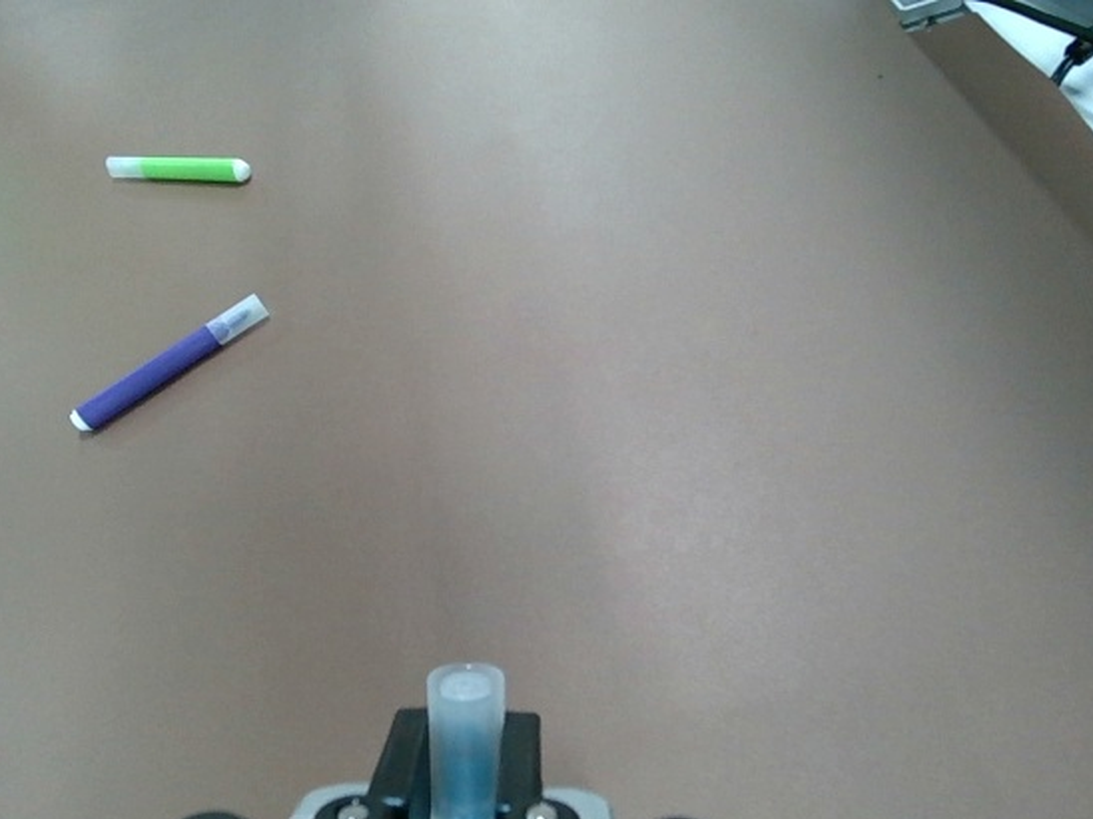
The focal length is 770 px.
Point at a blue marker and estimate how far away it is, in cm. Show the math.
Location: (246, 313)
Endpoints: (76, 425), (262, 304)
Span in the image = sqrt((262 - 76)^2 + (425 - 304)^2) = 222 px
Real span ≈ 13.0 cm
Depth = focal length * real span / span in the image = 770 * 13.0 / 222 = 45.1 cm
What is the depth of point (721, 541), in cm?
33.7
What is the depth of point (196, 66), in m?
0.668
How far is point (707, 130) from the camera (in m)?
0.477
